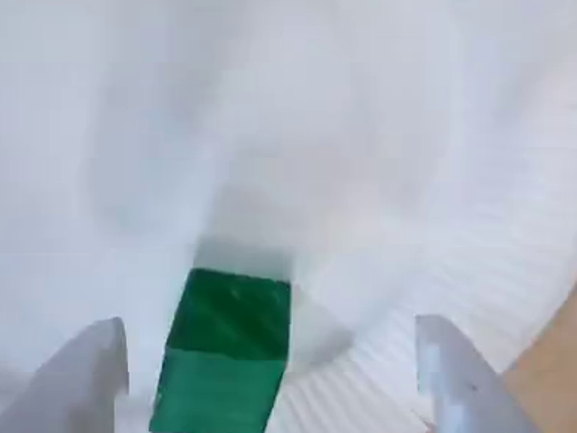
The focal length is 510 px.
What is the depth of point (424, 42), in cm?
10.3
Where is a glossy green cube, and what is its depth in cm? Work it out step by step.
Location: (229, 340)
Opposite edges: (165, 347), (284, 369)
Apparent size = √((284 − 165)² + (369 − 347)²) = 121 px
True size ≈ 2.4 cm
Depth = focal length × true size ÷ apparent size = 510 × 2.4 ÷ 121 = 10.1 cm
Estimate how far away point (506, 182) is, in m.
0.113
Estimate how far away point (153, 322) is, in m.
0.119
